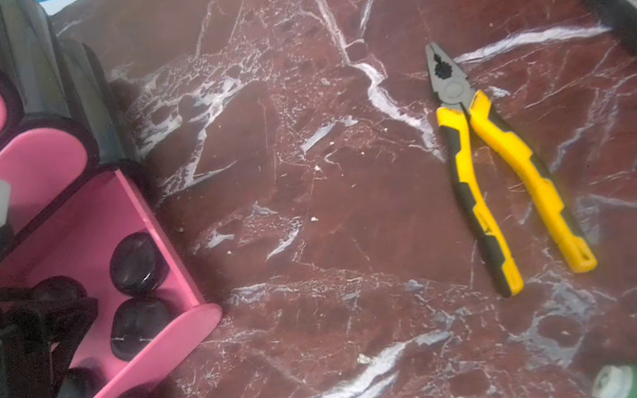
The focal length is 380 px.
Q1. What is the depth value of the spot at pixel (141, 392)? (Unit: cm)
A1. roughly 25.6 cm

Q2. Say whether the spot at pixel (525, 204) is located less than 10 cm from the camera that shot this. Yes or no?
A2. no

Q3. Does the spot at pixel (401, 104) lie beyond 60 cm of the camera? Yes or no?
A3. no

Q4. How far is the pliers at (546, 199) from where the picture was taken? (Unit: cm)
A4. roughly 22.4 cm

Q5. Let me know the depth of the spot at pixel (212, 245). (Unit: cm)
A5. roughly 31.1 cm

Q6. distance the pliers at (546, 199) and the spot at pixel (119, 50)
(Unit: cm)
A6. roughly 47.0 cm

